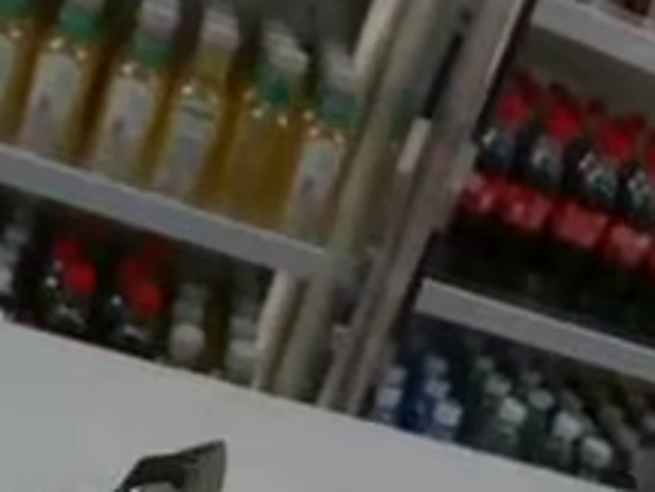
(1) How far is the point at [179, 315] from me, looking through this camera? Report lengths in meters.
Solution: about 1.21 m
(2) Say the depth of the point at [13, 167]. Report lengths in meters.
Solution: about 1.05 m
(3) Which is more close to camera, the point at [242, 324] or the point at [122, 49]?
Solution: the point at [122, 49]
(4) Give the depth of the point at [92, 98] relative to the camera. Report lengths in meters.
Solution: about 1.08 m
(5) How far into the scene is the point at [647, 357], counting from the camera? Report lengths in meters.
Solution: about 1.23 m
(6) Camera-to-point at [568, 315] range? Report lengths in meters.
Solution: about 1.23 m
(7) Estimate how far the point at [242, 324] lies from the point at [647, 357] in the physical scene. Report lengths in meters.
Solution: about 0.51 m
